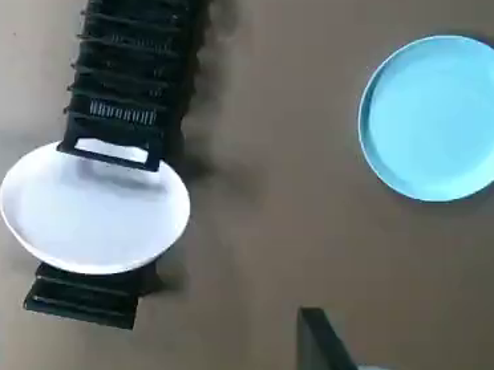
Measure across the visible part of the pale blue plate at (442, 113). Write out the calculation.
Actual size ≈ 18.5 cm
Edges: (442, 36), (442, 200)
Size in pixels = 200 − 36 = 164 px
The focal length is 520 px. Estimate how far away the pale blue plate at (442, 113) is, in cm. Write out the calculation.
Distance from the camera = focal length × actual size / size in pixels = 520 × 18.5 / 164 = 58.7 cm
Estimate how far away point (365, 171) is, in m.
0.593
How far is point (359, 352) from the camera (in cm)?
62.3
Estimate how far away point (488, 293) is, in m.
0.610
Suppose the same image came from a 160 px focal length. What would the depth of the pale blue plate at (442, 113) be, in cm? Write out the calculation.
Distance from the camera = focal length × actual size / size in pixels = 160 × 18.5 / 164 = 18.0 cm
